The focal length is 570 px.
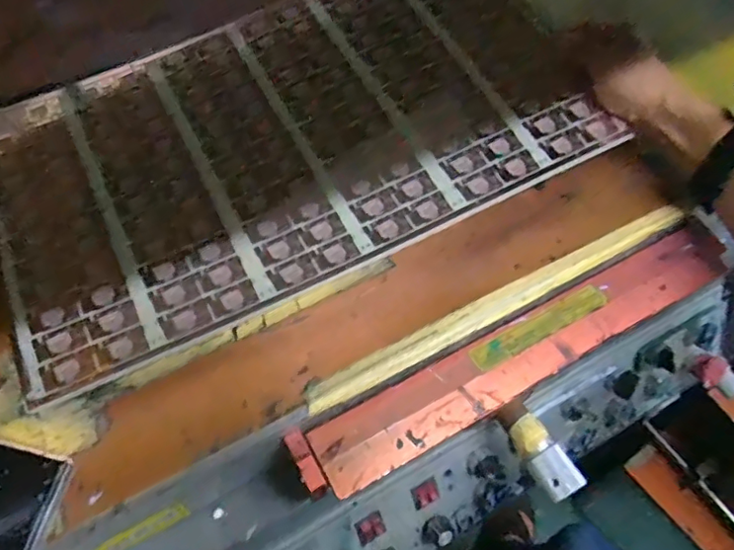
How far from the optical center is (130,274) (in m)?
0.433

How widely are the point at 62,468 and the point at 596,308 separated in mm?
396

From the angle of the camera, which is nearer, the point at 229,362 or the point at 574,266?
the point at 229,362

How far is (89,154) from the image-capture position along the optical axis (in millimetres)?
497

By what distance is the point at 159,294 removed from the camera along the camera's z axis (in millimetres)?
425

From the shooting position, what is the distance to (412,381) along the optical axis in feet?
1.355

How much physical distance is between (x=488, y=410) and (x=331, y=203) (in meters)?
0.203

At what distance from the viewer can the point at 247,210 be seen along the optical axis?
464 millimetres

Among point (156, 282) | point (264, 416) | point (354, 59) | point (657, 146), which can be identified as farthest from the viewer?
point (354, 59)

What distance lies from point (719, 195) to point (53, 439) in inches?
20.22

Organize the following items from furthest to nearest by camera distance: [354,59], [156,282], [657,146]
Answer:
[354,59] > [657,146] > [156,282]

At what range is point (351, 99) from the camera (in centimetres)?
51.8

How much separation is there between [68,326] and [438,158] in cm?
31.6

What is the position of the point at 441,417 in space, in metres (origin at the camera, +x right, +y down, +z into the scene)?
(0.052, 0.100, 0.399)

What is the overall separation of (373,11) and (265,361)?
1.205 ft

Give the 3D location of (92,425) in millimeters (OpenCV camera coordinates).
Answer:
(-180, 99, 372)

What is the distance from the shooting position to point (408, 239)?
44.7cm

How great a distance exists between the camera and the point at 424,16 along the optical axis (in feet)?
1.773

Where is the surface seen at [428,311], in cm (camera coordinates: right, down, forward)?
(4.7, 2.8, 43.2)

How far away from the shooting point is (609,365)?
581mm

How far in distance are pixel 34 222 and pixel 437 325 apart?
1.096 feet

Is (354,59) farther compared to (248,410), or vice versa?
(354,59)

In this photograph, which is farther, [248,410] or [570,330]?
[570,330]
